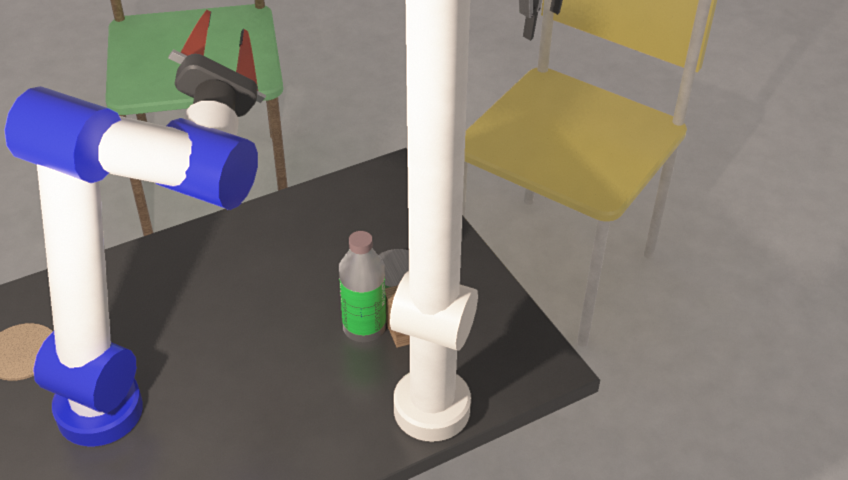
[request] Quick one: how much further out is the coaster at (20, 350) than point (165, 148), in m?
[reply] 0.29
[request] Which is the more distant of point (84, 139) and the bottle at (362, 290)?
[reply] bottle at (362, 290)
[request] By what amount is point (151, 116) deeper than point (417, 110), in m?
[reply] 2.32
